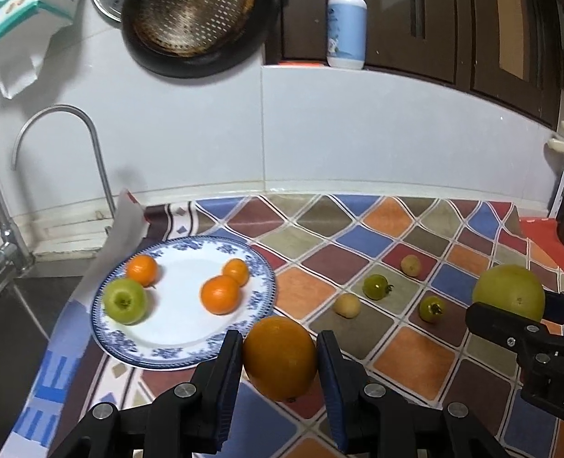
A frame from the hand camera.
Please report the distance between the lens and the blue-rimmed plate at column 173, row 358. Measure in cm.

21 centimetres.

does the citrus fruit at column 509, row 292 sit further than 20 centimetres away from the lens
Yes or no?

No.

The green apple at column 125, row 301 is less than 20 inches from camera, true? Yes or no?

Yes.

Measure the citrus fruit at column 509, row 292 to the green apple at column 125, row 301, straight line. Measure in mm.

315 millimetres.

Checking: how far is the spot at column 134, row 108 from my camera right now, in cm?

37 centimetres.

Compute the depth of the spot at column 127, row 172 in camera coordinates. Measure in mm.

419 millimetres.

